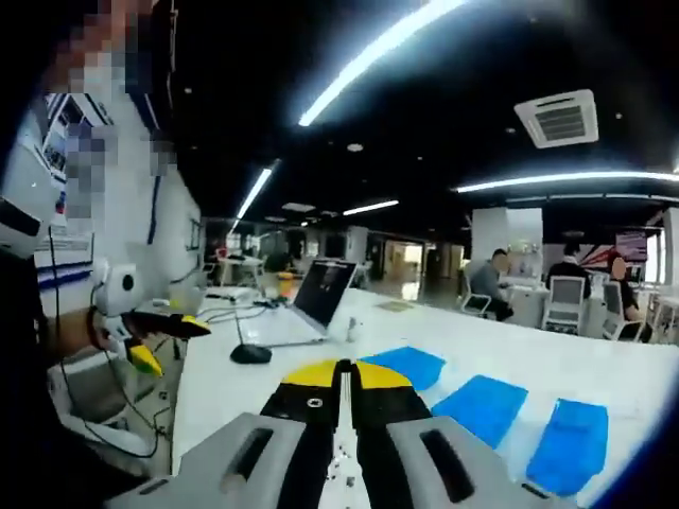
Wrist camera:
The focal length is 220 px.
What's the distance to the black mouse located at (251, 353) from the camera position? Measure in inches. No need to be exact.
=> 18
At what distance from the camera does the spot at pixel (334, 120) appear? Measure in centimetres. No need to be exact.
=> 245
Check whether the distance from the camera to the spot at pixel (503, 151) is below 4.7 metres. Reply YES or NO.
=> YES
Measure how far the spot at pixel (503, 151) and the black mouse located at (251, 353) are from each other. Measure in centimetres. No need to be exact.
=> 336
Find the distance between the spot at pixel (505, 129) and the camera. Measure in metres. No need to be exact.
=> 1.79
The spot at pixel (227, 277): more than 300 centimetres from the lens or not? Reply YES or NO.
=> YES
